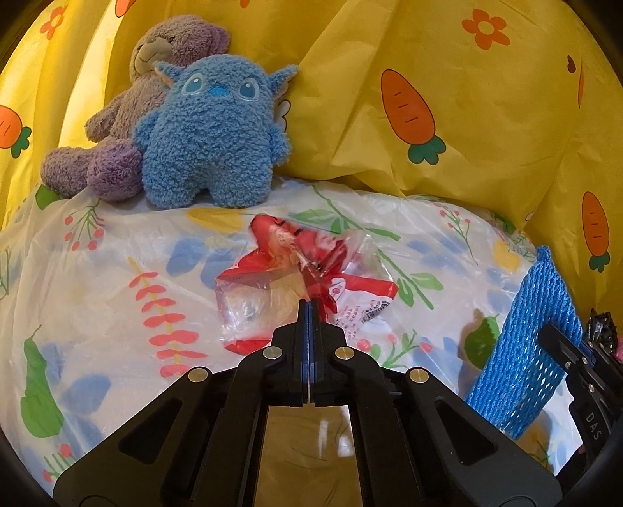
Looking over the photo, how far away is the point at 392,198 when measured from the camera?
32.9 cm

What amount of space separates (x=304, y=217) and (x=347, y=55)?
0.202 metres

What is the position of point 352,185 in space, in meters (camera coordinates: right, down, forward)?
(0.065, -0.093, 0.340)

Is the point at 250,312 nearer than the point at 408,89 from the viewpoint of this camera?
Yes

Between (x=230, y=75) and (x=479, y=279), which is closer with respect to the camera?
(x=230, y=75)

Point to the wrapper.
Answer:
(304,281)

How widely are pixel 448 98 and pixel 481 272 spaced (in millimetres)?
270

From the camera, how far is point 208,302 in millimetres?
170

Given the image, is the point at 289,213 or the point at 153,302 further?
the point at 289,213

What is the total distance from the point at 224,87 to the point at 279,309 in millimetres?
244

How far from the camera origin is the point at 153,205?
0.250 meters

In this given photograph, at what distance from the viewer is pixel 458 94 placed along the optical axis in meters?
0.256

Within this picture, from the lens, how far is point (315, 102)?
25.0 cm

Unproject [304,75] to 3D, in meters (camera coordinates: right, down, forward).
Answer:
(-0.005, -0.218, 0.243)

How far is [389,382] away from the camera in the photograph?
69 mm

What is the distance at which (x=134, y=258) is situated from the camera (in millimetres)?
177

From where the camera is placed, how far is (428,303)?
0.213 metres

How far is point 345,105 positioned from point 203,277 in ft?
0.782
